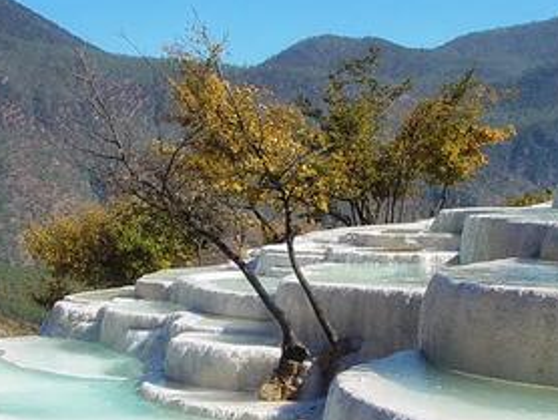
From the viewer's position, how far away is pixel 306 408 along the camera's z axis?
36.3 feet

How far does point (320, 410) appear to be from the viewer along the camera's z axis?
10.6m

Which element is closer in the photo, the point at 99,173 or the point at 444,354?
the point at 444,354

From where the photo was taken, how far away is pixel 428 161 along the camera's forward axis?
97.2 feet

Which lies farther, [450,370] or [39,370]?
[39,370]

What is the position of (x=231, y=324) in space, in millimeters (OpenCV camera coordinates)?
(-542, 1316, 14170)

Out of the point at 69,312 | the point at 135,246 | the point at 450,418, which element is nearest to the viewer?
the point at 450,418

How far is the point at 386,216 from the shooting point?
32.5 m

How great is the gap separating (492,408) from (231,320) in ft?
26.9

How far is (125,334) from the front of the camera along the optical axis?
1612 cm

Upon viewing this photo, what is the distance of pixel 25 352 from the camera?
1633cm

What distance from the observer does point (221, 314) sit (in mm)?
15024

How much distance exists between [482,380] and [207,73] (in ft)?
30.2

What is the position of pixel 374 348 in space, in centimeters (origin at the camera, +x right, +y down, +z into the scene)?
(89, 129, 1147)

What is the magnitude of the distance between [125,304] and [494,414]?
1182 cm

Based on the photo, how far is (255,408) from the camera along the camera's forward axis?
1109 centimetres

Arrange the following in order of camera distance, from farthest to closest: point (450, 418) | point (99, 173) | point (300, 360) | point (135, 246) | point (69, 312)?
point (135, 246) > point (69, 312) > point (99, 173) > point (300, 360) > point (450, 418)

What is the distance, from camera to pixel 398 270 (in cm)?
1545

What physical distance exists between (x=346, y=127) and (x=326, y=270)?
14963mm

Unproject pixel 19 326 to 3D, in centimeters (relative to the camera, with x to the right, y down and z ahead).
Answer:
(-1383, 620, 6576)

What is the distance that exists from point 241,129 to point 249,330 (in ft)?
8.04

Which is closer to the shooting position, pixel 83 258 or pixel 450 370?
pixel 450 370

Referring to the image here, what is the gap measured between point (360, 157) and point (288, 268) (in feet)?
41.0
